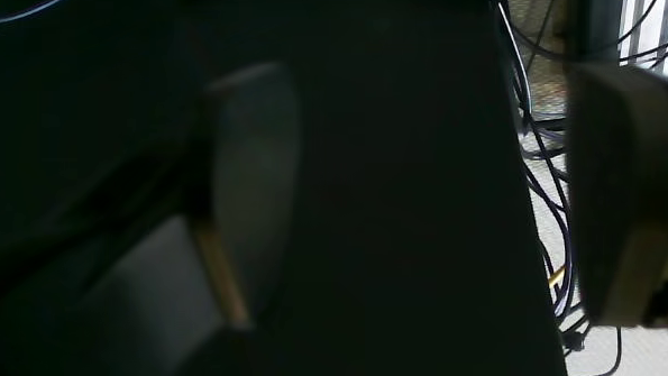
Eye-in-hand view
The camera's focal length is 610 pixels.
Which of the spot at 573,37 and the spot at 469,302 is at the front, depth-wise? -> The spot at 469,302.
Do you think the spot at 83,289 or the spot at 19,159 is closer to the camera? -> The spot at 83,289.
What depth would a depth sensor at the camera report for the spot at 399,349? Roughly is fine. Write numbers in words. -> Twenty-seven centimetres.
